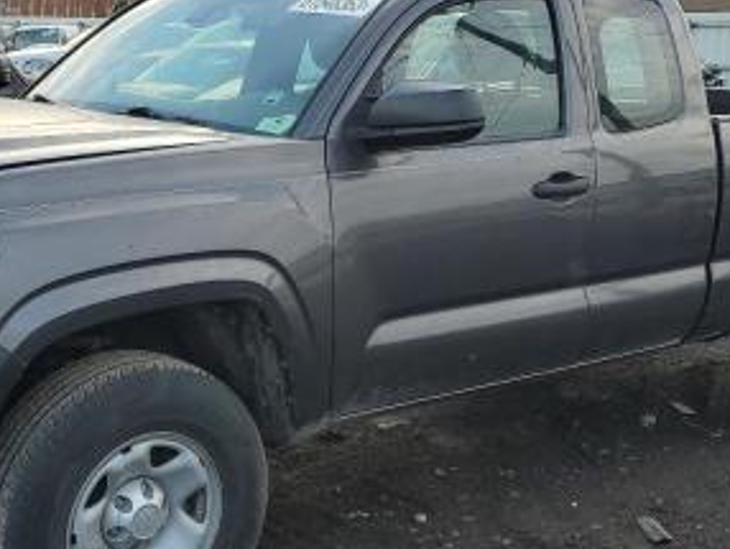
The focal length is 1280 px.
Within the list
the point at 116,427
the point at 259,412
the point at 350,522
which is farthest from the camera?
the point at 350,522

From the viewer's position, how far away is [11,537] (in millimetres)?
3095

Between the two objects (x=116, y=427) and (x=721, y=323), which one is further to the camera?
(x=721, y=323)

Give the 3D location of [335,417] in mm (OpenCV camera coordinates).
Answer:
(-92, 443, 3954)

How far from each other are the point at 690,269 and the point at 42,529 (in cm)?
289

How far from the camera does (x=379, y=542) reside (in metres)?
4.42

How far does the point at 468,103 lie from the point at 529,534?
1.63m

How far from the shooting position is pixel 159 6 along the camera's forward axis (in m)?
4.93

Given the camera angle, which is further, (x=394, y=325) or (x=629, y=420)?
(x=629, y=420)

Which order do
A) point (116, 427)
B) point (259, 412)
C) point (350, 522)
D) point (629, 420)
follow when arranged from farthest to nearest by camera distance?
point (629, 420) > point (350, 522) > point (259, 412) > point (116, 427)

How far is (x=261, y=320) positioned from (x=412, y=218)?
0.60 m

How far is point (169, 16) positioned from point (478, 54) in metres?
1.17

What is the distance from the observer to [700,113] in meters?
5.06

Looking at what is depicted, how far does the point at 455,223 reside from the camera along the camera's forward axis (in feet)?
13.4

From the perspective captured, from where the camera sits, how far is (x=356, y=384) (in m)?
3.95

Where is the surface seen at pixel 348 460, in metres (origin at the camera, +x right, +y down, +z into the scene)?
(-0.07, 0.76, 5.22)

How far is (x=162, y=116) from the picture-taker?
4.12 meters

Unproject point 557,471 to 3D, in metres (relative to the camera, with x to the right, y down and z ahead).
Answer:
(0.78, 0.80, 5.25)

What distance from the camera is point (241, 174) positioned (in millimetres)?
3579

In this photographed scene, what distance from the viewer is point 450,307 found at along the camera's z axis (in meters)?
4.16

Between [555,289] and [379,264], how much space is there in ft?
2.82

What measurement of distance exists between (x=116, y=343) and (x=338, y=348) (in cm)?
67
